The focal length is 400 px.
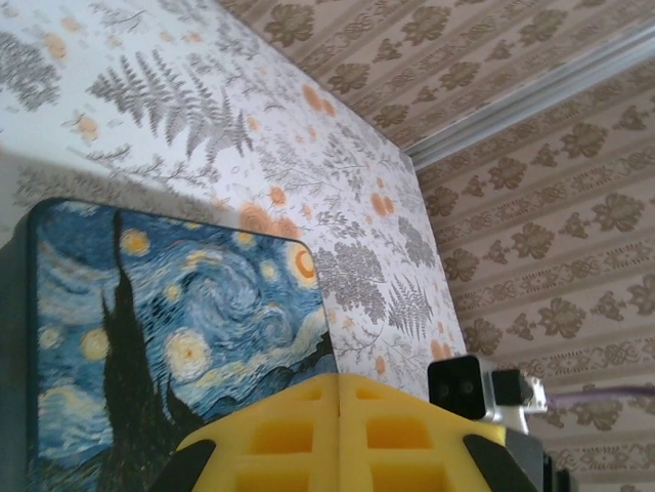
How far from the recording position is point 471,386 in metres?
0.253

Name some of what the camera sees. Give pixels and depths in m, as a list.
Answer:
- painted lid (155, 328): 0.171 m

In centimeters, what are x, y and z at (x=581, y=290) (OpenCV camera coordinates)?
(41.6, 7.3, 65.5)

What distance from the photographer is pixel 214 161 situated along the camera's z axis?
0.350 metres

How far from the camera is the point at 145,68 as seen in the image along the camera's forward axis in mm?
321

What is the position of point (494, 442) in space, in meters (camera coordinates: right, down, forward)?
(0.026, 0.031, 0.062)

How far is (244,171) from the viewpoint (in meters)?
0.378

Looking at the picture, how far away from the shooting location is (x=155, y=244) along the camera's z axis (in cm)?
18.5

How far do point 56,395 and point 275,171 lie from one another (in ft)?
1.032

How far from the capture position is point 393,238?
0.612 metres

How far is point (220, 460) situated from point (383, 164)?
66.0 centimetres

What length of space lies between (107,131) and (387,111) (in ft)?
1.832

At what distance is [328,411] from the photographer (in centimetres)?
7.2

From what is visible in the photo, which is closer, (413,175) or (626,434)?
(626,434)

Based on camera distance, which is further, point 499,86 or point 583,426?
point 499,86

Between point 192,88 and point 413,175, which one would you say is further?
point 413,175

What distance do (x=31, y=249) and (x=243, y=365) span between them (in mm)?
105

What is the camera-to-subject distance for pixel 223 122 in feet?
1.240
